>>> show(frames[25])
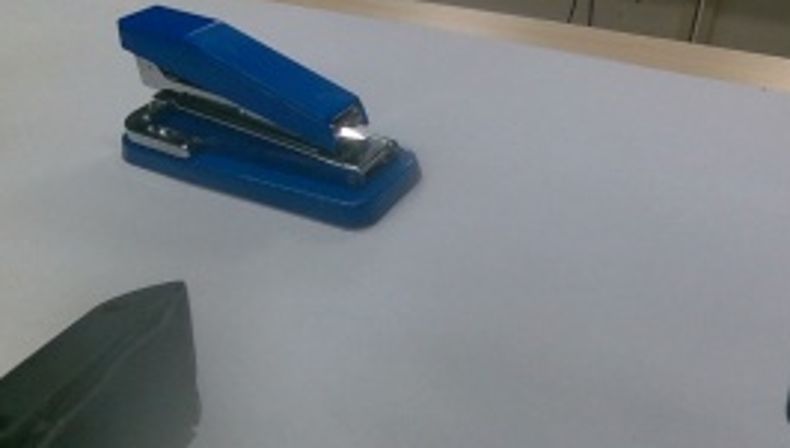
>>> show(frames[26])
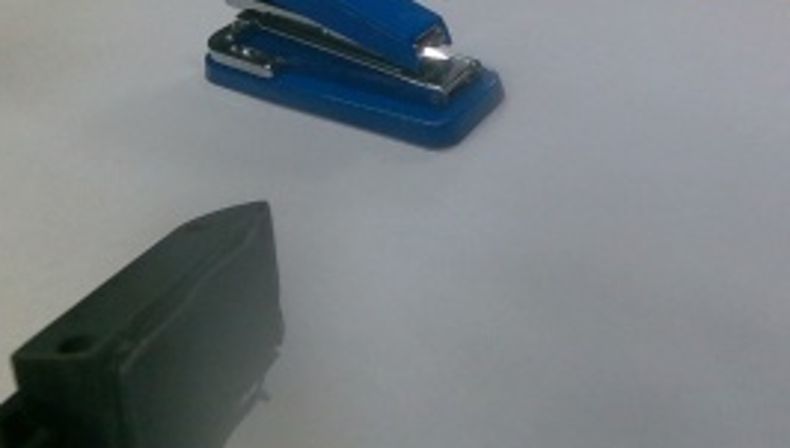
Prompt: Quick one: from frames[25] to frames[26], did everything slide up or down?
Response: Up

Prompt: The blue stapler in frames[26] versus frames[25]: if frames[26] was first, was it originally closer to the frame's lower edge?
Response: No

